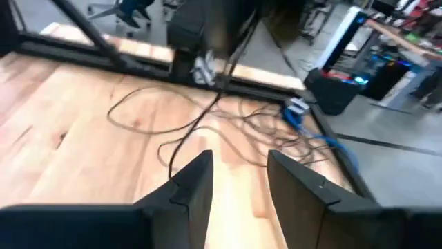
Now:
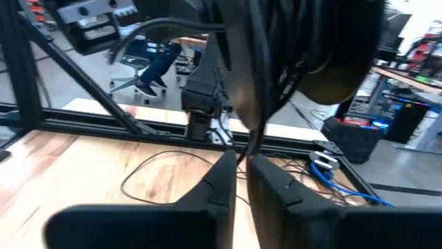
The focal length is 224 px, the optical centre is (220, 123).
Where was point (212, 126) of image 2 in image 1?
[196, 65]
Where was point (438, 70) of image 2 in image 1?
[430, 29]
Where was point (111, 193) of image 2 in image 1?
[98, 119]
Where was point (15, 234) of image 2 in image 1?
[13, 148]
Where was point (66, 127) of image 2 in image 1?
[46, 53]
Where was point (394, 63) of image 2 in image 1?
[389, 19]
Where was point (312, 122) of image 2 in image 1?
[297, 72]
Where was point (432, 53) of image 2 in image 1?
[430, 11]
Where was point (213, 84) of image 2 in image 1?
[201, 20]
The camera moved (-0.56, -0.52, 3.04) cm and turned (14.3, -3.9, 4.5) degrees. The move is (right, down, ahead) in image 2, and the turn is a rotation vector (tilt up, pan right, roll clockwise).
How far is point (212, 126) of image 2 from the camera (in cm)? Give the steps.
Same point in image 1: (196, 65)
Lens distortion: small
Without the rotation = (196, 65) rotated by (-14.3, 3.9, -4.5) degrees = (210, 124)
Shift in x = 210 - 212 = -2 px, too small to triangulate
Depth ≈ 53.2 cm
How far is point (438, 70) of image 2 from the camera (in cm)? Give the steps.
Same point in image 1: (430, 29)
Lens distortion: small
Without the rotation = (430, 29) rotated by (-14.3, 3.9, -4.5) degrees = (436, 70)
Shift in x = 436 - 438 = -2 px, too small to triangulate
Depth ≈ 287.9 cm
